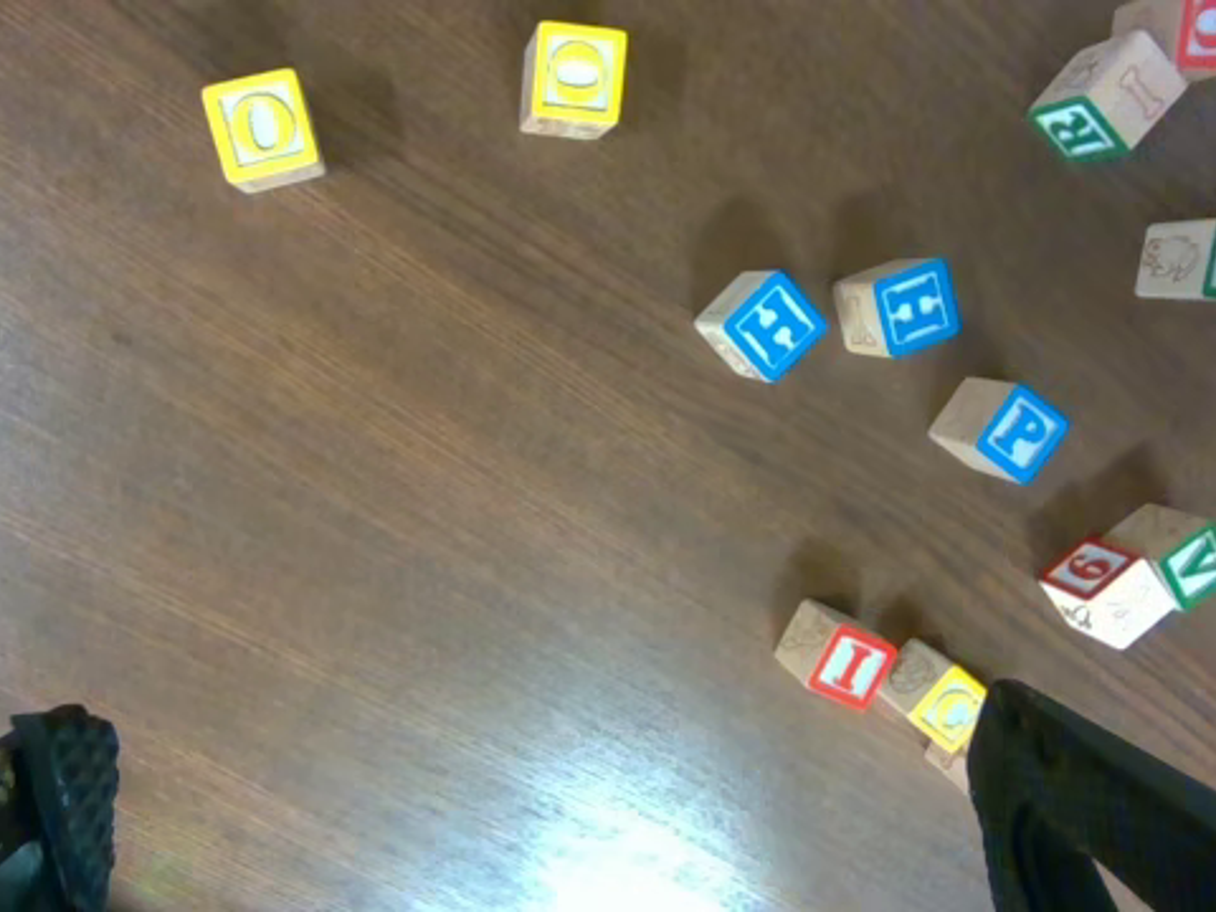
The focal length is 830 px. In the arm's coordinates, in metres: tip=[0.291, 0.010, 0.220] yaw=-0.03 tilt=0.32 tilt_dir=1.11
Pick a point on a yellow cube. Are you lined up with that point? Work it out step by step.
Yellow cube: at (259, 125)
Spot straight below the gripper: (433, 444)
Error right in the picture ≈ -0.056 m
Error up in the picture ≈ 0.109 m
Picture right, in the arm's axes = (cos(yaw), sin(yaw)) = (cos(-0.03), sin(-0.03)) = (1.000, -0.030)
Picture up, in the arm's axes = (-sin(yaw), cos(yaw)) = (0.030, 1.000)
Move = error right × picture right + error up × picture up = -0.056 × (1.000, -0.030) + 0.109 × (0.030, 1.000) = (-0.053, 0.111) m
Target = tip + move = (0.291, 0.010) + (-0.053, 0.111) = (0.238, 0.121) m
Length of the move = √((-0.053)² + 0.111²) = 0.123 m
Lined up (within 0.02 m)? 0.123 ≥ 0.02, so no
